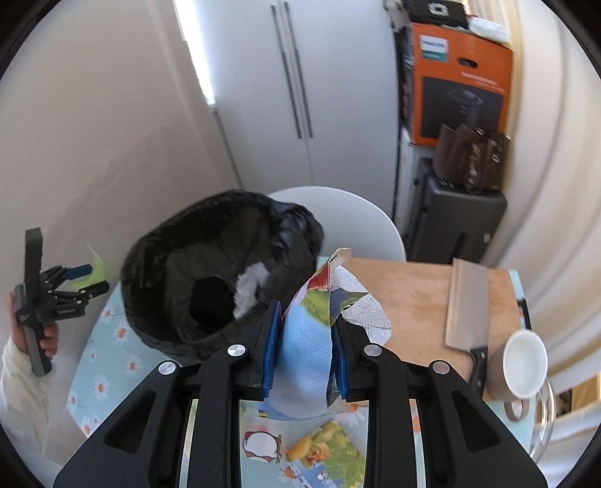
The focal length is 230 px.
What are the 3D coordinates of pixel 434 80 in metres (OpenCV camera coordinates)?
(0.485, -0.612, 0.556)

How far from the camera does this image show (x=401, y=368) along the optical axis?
0.06 m

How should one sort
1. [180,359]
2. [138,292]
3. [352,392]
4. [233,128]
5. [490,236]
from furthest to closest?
[233,128] > [490,236] > [138,292] > [180,359] > [352,392]

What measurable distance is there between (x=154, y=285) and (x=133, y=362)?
0.733 feet

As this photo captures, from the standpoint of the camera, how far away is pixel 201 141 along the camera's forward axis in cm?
85.8

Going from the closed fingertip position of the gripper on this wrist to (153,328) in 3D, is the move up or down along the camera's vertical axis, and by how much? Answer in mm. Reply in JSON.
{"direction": "down", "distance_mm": 61}

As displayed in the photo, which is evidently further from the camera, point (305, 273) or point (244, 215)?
point (244, 215)

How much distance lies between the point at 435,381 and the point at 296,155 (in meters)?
1.34

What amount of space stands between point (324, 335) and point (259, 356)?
26 mm

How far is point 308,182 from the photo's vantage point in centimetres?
138.9

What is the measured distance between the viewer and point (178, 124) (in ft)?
2.33

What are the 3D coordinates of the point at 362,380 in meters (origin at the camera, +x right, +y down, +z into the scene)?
(0.020, 0.043, 0.065)

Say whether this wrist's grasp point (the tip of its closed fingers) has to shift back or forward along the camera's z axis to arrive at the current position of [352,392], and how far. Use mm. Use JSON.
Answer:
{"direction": "back", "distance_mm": 67}

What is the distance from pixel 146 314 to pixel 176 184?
2.160ft

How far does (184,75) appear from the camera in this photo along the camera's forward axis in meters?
0.74

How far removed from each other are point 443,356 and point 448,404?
0.30m

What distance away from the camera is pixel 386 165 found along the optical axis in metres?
1.17

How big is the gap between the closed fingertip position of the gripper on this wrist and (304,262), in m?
0.08

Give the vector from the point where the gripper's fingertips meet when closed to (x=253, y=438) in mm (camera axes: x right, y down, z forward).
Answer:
(-56, 186, 72)

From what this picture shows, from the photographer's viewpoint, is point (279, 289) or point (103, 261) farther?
point (103, 261)

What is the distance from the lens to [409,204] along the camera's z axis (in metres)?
1.05

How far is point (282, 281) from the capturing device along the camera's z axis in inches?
7.66

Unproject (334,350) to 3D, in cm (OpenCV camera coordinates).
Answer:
(1.3, 3.9, 8.4)

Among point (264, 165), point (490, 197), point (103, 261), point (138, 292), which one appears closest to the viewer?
point (138, 292)

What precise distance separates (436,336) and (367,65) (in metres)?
1.11

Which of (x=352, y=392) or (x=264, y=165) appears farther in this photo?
(x=264, y=165)

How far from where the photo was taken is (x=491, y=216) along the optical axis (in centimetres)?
66.5
